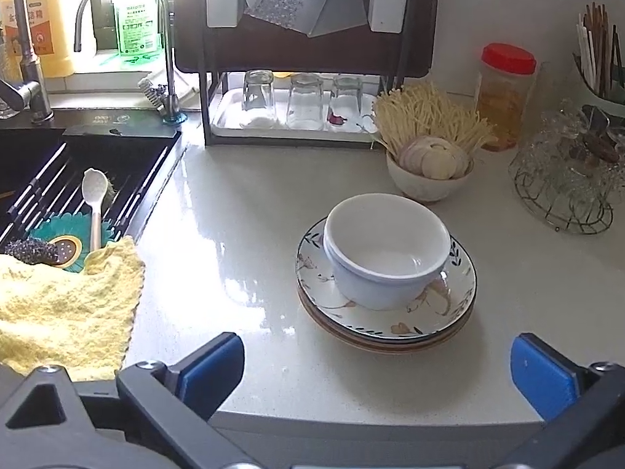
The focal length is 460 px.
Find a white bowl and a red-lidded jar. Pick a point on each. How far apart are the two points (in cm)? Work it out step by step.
White bowl: pixel (387, 247), depth ≈ 48.8 cm
Red-lidded jar: pixel (507, 71), depth ≈ 69.3 cm
Gap in the image plane ≈ 33.8 cm
Depth gap = 69.3 - 48.8 = 20.5 cm
Total distance = √(gap in the image plane² + depth gap²) = √(33.8² + 20.5²) = 39.5 cm
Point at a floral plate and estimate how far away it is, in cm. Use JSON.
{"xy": [446, 300], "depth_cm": 47.1}
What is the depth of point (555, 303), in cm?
53.1
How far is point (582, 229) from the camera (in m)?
0.638
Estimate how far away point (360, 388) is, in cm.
41.8
